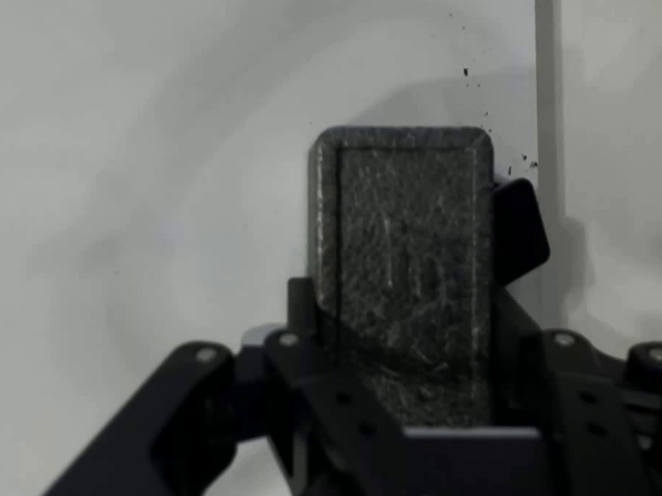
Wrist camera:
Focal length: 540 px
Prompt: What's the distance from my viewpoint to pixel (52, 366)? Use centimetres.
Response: 13.8 cm

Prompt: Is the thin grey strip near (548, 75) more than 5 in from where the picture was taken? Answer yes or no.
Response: yes

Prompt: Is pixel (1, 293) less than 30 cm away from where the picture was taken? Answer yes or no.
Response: yes

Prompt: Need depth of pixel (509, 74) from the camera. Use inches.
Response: 8.8 in

